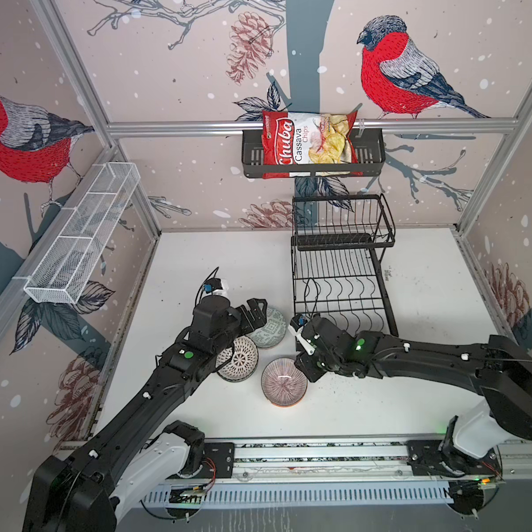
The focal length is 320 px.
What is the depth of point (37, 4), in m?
0.70
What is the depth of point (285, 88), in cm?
89.7
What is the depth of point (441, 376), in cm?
50.0
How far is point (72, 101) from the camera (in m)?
0.85
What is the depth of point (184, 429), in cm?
66.6
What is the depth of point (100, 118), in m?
0.90
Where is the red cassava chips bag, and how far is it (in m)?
(288, 138), 0.883 m
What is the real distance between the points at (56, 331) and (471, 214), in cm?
134.8
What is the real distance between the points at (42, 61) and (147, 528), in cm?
105.3
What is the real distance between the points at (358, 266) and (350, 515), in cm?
66.2
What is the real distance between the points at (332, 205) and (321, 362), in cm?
66.9
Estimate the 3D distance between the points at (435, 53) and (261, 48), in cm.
44.5
